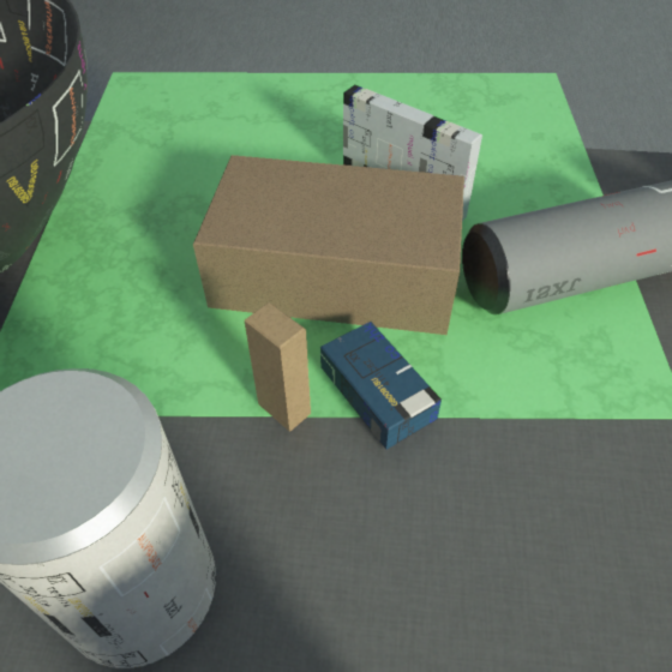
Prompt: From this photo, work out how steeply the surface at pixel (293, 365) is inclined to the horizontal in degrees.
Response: 90 degrees

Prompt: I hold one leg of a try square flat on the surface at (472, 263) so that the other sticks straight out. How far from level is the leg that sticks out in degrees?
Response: 0 degrees

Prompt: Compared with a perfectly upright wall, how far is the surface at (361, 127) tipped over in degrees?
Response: 0 degrees

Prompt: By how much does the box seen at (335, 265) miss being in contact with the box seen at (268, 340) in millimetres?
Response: 50 millimetres

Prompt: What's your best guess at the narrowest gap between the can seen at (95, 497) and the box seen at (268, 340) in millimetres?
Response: 67 millimetres

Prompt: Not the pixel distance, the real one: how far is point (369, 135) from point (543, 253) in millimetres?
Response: 150 millimetres

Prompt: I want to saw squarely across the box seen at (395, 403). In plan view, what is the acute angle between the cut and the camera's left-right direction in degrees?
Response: 33 degrees

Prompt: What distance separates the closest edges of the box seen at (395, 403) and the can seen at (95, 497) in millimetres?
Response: 97 millimetres

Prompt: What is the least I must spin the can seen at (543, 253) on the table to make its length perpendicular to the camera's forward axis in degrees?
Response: 17 degrees

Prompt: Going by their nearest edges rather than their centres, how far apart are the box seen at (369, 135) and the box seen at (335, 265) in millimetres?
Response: 15 millimetres

